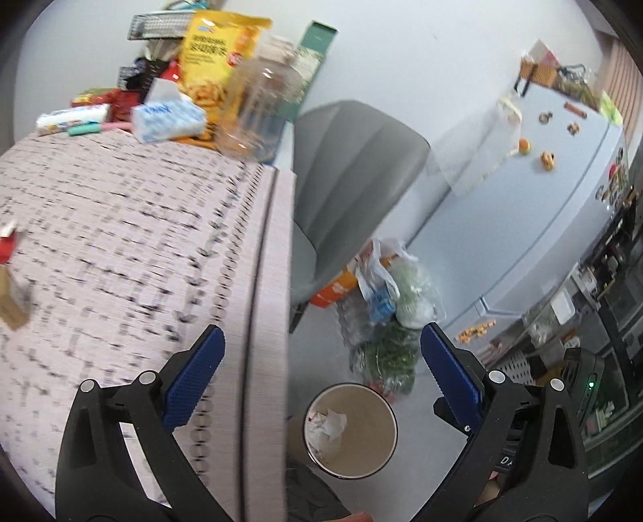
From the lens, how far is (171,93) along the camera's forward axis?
0.310 m

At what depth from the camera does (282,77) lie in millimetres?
314

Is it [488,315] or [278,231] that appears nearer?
[278,231]

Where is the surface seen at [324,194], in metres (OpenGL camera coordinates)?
(0.012, 0.198, -0.761)

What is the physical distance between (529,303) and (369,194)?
0.924 metres

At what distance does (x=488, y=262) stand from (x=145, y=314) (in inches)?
37.19

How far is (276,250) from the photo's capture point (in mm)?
280

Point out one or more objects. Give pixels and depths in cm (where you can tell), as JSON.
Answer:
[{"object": "fridge", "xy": [523, 201], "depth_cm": 61.9}, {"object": "yellow packet", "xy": [217, 52]}, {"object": "trash", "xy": [328, 428], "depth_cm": 61.5}, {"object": "clear jar", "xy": [257, 113]}, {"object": "bin", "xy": [351, 431], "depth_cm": 59.8}, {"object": "worktop", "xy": [121, 249], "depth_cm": 18.4}]

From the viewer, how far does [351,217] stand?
2.092ft

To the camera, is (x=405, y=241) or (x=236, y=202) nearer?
(x=236, y=202)

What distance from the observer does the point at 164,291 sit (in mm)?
183

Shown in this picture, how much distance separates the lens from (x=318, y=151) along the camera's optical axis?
2.438 feet

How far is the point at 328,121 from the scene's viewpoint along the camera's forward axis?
0.709m

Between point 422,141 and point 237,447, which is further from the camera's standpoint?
point 422,141

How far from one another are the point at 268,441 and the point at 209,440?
4.3cm

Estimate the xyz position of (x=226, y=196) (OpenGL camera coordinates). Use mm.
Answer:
(-127, 81, -307)

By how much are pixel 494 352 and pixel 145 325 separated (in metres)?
1.682

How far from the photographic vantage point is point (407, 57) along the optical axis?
0.605 m
